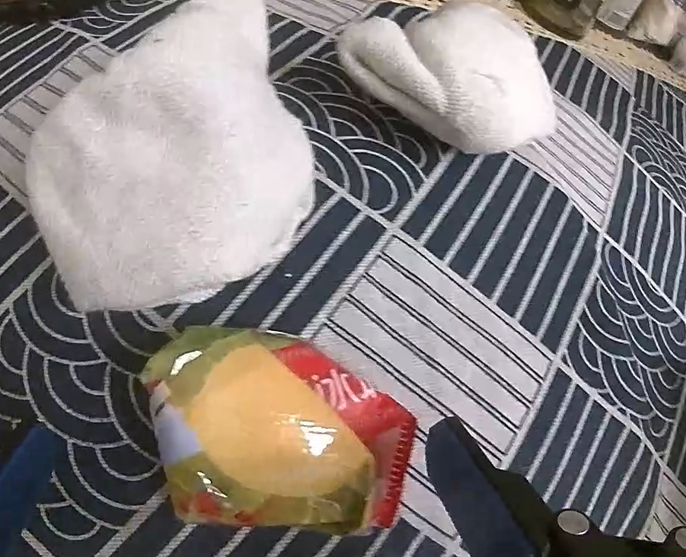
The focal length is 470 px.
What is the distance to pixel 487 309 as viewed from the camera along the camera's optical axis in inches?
6.15

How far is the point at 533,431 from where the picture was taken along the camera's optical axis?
14.2 centimetres

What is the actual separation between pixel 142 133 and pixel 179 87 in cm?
1.4

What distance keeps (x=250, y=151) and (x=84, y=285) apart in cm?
5.4

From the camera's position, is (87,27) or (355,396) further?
(87,27)

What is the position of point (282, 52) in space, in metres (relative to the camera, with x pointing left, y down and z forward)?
(0.022, -0.098, 0.187)

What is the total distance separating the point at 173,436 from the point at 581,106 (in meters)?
0.256

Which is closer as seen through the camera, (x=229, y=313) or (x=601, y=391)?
(x=229, y=313)

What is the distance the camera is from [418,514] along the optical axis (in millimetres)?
123

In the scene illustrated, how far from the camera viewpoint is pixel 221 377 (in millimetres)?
102

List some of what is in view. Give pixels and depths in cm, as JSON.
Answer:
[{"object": "blue patterned tablecloth", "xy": [585, 243], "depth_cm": 18.3}]

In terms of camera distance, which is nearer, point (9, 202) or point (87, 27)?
point (9, 202)

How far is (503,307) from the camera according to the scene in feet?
0.519

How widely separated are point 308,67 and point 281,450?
15.4 centimetres

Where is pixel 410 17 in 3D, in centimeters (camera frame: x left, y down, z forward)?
(-4.2, -13.8, 22.2)

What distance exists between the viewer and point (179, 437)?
3.82 inches

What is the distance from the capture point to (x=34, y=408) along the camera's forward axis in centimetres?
10.7

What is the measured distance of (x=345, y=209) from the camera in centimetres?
15.8
